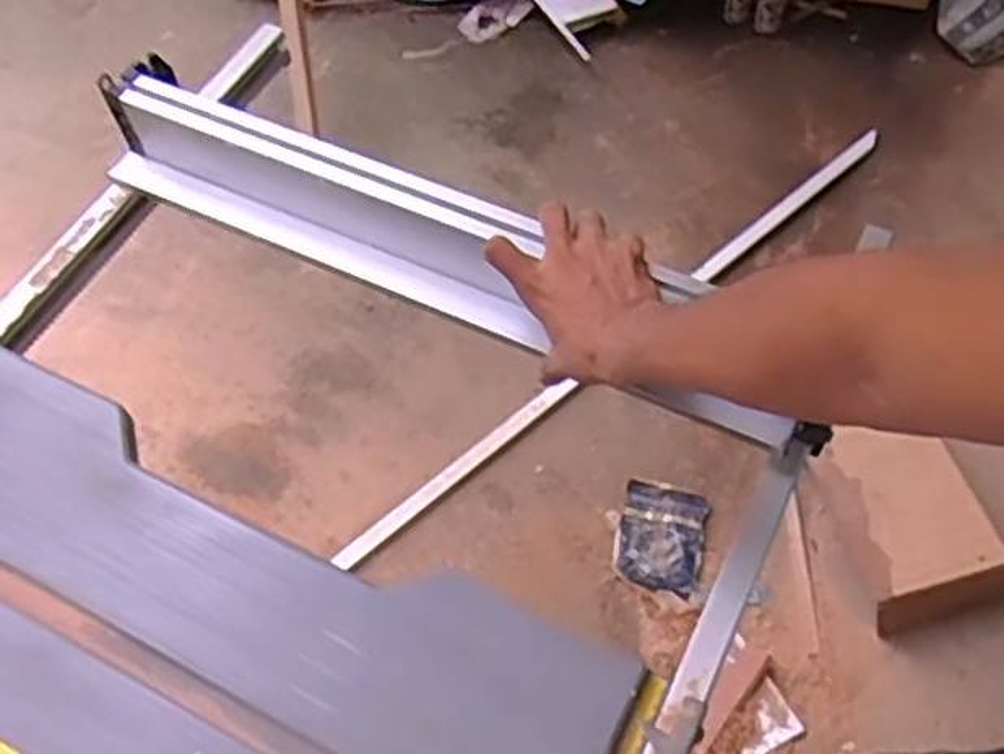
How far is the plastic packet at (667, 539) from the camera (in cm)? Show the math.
Endpoints: (672, 486), (651, 591)
Real size ~ 17.6 cm
Apparent size = sqrt((672 - 651)**2 + (591 - 486)**2) = 107 px
Focal length ~ 990 px
Distance = focal length * real size / apparent size = 990 * 17.6 / 107 = 162.8 cm
